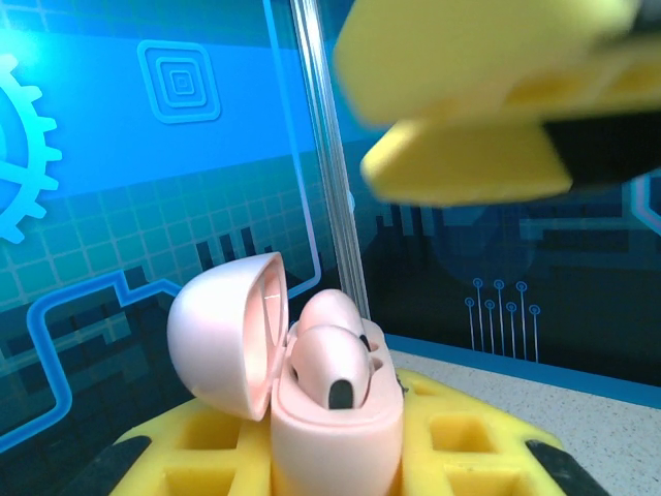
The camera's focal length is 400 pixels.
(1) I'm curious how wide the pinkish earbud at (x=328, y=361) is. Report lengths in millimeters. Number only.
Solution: 12
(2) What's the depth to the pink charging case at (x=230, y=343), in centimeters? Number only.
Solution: 5.5
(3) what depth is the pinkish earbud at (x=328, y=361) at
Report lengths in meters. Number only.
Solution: 0.057
